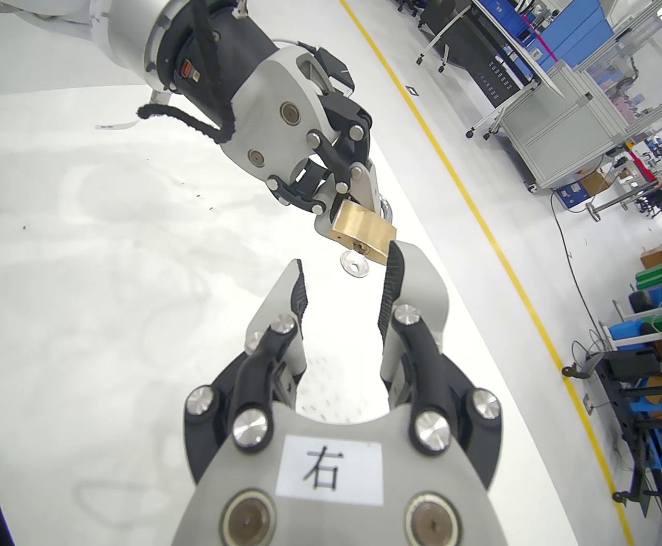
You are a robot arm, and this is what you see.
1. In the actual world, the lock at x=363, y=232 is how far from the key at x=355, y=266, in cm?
20.9 centimeters
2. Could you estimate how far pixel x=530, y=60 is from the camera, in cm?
193.1 centimeters
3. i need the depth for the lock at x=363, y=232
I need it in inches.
6.4 inches
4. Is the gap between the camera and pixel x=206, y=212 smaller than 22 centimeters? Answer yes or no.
no
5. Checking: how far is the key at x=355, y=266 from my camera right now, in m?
0.369 meters
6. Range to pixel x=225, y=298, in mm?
283 millimeters
